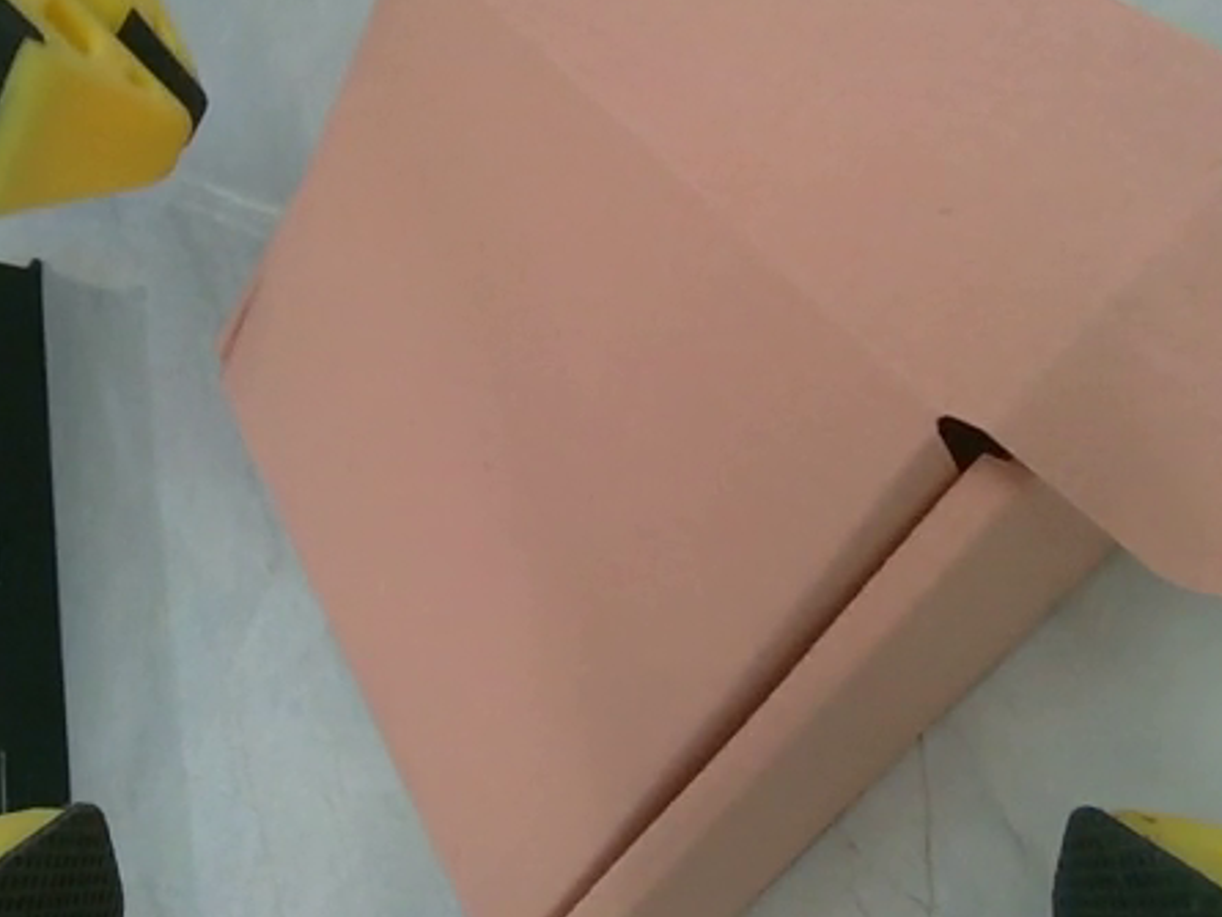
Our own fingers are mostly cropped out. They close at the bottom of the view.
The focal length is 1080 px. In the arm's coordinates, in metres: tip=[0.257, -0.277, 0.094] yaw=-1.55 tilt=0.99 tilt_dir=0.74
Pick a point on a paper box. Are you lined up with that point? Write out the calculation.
Paper box: pixel (737, 188)
Spot straight below the gripper: (990, 807)
Offset right in the image ~ -0.001 m
Offset up in the image ~ 0.074 m
Image right, in the arm's axes = (cos(yaw), sin(yaw)) = (cos(-1.55), sin(-1.55)) = (0.021, -1.000)
Image up, in the arm's axes = (-sin(yaw), cos(yaw)) = (1.000, 0.021)
Move = offset right * image right + offset up * image up = -0.001 * (0.021, -1.000) + 0.074 * (1.000, 0.021) = (0.074, 0.003) m
Goal = tip + move = (0.257, -0.277) + (0.074, 0.003) = (0.331, -0.274) m
Length of the move = sqrt(0.074**2 + 0.003**2) = 0.074 m
Lined up (within 0.02 m)? 0.074 >= 0.02, so no
